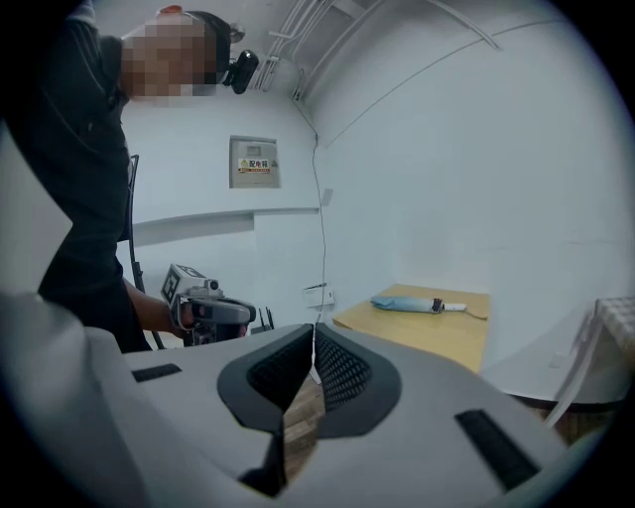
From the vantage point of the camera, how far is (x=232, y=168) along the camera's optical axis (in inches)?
43.70

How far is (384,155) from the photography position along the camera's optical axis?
3.018 feet

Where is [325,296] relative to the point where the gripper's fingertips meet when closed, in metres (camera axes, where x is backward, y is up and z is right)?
(-1.420, -0.419, 0.092)

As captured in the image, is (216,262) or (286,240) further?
(286,240)

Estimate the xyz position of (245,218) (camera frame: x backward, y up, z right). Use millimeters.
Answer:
(-1248, 290, -645)

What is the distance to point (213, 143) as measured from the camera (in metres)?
0.982

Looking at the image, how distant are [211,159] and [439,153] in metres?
1.637

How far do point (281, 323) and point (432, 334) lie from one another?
4.236 feet

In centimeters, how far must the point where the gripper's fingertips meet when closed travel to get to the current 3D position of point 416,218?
100.7

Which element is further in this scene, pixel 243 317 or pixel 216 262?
pixel 216 262

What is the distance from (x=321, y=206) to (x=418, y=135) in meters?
1.051

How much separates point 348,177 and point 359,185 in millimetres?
148

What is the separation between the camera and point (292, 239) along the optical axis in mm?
1409

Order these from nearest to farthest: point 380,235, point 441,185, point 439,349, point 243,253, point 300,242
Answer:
point 439,349
point 441,185
point 380,235
point 243,253
point 300,242

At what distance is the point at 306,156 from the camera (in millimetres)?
1439

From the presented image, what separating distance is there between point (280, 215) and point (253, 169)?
1.650 ft

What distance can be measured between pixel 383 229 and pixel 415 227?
0.242 meters

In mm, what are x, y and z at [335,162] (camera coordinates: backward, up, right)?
(-1313, 857, 174)

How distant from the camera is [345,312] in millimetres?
721

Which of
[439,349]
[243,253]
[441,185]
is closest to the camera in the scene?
[439,349]

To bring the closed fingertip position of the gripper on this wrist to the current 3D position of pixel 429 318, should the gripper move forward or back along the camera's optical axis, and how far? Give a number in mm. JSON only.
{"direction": "forward", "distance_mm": 401}

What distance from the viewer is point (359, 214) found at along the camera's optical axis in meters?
1.211

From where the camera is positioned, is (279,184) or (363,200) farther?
(279,184)

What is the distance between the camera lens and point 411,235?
2.930 ft

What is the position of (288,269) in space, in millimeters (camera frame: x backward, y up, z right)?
(-1394, -173, -280)

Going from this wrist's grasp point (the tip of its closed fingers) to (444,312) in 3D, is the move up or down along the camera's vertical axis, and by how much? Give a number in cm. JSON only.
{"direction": "down", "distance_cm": 21.7}

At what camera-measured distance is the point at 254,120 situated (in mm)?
1156
